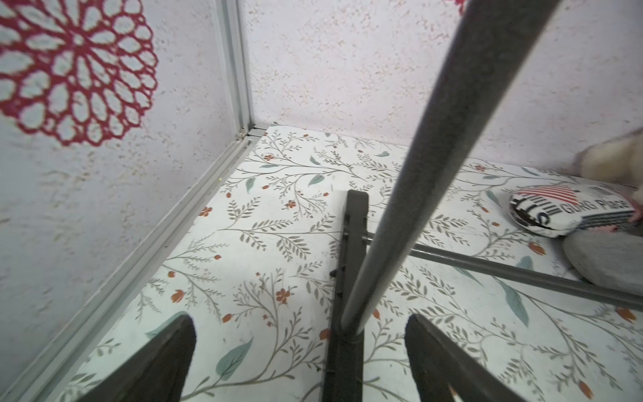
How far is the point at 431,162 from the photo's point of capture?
0.063 metres

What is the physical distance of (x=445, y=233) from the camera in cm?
26.1

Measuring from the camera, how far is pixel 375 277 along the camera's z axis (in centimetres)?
10.4

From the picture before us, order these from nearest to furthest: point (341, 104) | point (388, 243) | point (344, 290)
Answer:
point (388, 243), point (344, 290), point (341, 104)

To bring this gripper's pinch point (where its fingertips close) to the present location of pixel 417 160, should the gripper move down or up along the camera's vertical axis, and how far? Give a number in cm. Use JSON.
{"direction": "up", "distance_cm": 6.1}

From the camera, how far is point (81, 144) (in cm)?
21.5

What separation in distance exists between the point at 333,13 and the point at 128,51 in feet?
0.925

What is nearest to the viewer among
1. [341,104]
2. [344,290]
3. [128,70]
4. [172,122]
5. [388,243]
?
[388,243]

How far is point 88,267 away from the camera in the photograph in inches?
9.49

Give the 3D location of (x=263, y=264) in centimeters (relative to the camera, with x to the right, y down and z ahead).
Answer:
(-4.4, 6.2, 22.9)

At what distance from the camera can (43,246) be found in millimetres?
203

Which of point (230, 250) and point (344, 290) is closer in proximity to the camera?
point (344, 290)

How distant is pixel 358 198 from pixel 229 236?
154 mm

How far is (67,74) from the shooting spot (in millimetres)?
196

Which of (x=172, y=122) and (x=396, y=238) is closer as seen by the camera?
(x=396, y=238)

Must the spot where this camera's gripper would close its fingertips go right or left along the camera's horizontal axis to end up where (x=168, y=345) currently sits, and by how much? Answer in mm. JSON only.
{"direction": "left", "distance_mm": 42}

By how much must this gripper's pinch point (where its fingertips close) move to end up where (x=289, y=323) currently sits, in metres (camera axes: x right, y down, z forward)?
(-0.014, 0.048, 0.094)

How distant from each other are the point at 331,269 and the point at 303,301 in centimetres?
4.1

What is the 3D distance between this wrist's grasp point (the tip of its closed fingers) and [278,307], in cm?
11.3

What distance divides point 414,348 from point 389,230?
4.4cm

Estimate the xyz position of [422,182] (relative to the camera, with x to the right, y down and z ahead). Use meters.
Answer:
(0.035, -0.005, 0.068)

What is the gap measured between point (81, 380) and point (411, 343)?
0.228 meters

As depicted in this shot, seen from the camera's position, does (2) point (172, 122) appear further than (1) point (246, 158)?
No

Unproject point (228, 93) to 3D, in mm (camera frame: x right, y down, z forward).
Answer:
(-143, -184, 417)

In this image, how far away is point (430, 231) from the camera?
264 millimetres

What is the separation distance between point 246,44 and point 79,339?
435mm

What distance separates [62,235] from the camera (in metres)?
0.215
